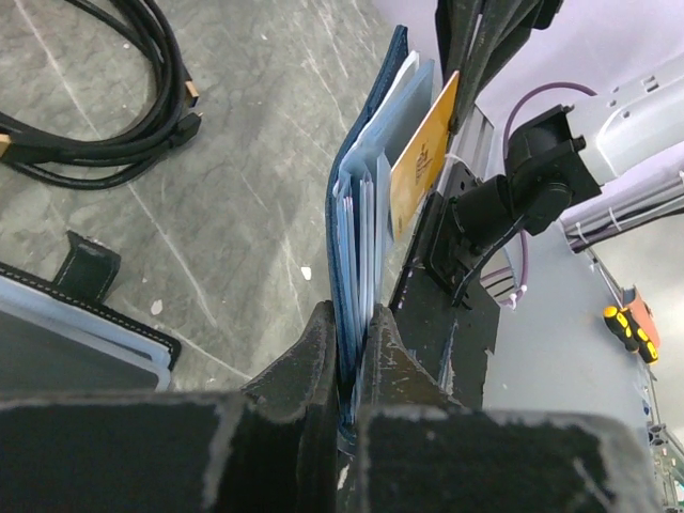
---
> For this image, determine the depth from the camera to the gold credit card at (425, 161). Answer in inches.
8.1 in
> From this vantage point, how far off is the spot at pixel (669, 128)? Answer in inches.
13.4 in
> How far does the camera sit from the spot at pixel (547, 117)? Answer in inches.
15.8 in
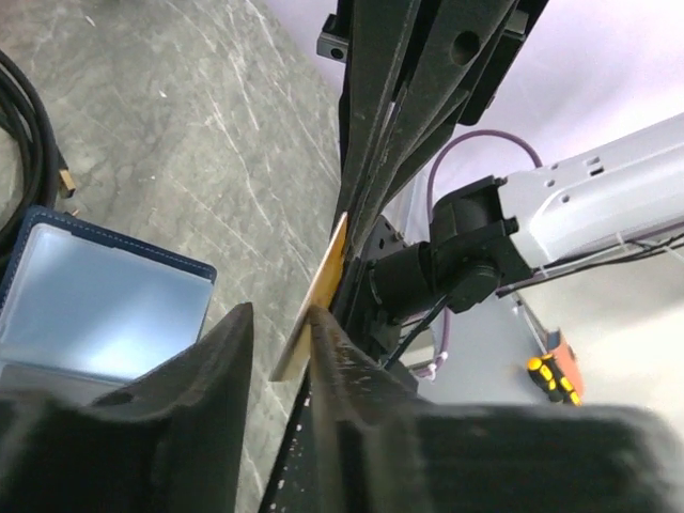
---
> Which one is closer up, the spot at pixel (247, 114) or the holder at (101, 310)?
the holder at (101, 310)
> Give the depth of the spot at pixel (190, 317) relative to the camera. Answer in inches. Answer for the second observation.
9.9 in
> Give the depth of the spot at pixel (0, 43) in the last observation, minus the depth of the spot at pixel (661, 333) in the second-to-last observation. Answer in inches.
-32.3 in
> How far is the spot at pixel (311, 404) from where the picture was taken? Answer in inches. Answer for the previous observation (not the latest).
2.9 in
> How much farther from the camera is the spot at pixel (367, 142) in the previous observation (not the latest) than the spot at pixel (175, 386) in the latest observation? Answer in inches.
3.1 in
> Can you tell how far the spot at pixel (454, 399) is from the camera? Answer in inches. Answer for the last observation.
20.1 in
